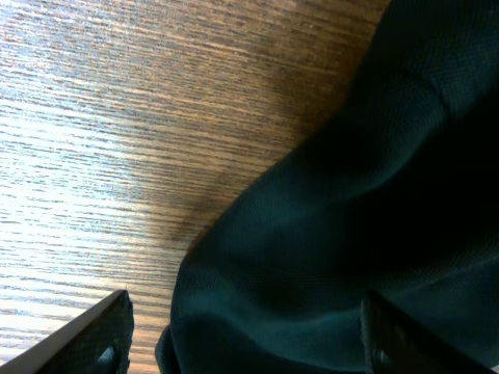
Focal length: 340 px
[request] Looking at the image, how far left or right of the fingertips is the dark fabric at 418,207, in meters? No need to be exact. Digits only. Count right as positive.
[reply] +0.05
